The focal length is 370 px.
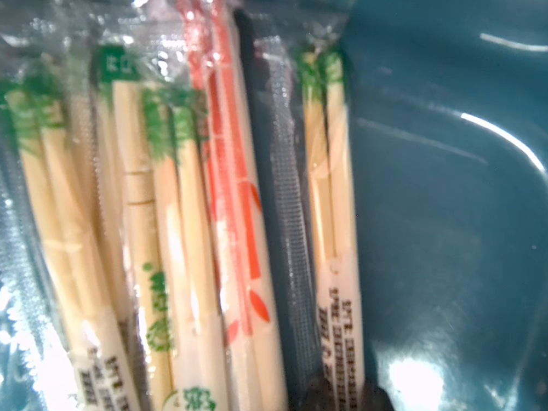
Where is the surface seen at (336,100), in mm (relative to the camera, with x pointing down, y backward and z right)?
(-20, -75, 13)

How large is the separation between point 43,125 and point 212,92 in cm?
3.1

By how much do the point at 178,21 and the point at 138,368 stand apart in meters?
0.068

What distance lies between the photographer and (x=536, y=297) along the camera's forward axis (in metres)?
0.083

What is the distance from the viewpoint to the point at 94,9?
7.7cm

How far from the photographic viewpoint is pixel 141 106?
7.5cm

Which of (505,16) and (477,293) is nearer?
(505,16)

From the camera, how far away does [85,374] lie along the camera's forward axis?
0.278ft

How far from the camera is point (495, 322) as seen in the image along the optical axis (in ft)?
0.280

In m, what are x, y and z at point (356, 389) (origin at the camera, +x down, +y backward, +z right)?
(0.042, -0.087, 0.020)

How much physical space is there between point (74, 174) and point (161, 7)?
0.035 metres

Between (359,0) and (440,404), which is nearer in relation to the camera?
(359,0)

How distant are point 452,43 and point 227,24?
45mm

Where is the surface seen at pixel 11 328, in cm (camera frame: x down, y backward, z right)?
(2.8, -10.2, -6.1)

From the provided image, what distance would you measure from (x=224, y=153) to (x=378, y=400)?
6.2 centimetres

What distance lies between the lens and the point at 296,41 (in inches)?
2.92

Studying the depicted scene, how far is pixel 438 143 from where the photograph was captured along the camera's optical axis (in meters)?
0.079

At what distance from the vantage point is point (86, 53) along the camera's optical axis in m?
0.077

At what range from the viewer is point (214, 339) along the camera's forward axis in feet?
0.265
